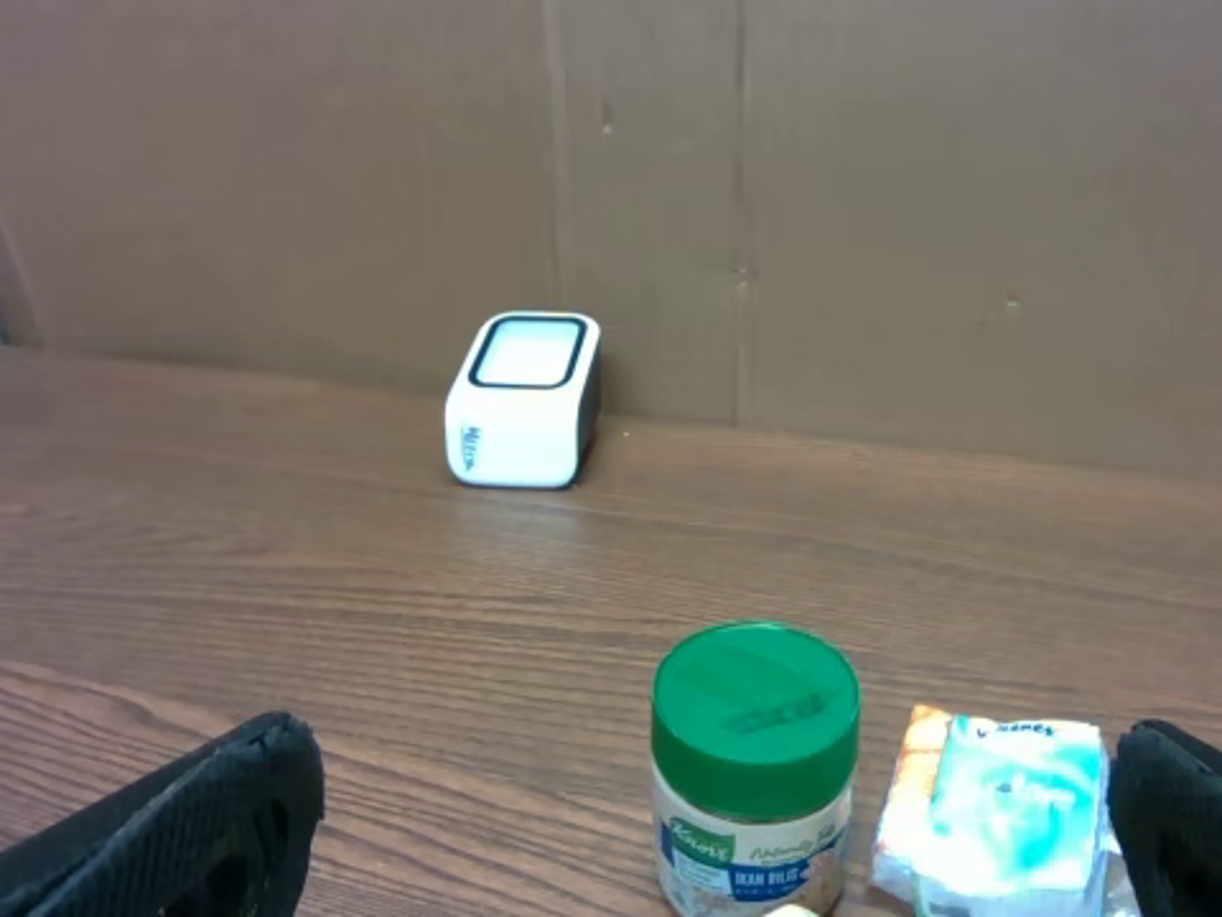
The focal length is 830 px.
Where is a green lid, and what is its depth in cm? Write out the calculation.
Location: (759, 701)
Edge pixels: (653, 722), (859, 722)
Size in pixels = 859 − 653 = 206 px
Physical size ≈ 6.2 cm
Depth = focal length × physical size ÷ size in pixels = 830 × 6.2 ÷ 206 = 25.0 cm
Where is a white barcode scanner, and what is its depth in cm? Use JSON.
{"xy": [520, 403], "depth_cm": 53.8}
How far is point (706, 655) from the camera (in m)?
0.269
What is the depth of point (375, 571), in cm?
46.5
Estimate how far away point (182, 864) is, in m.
0.072
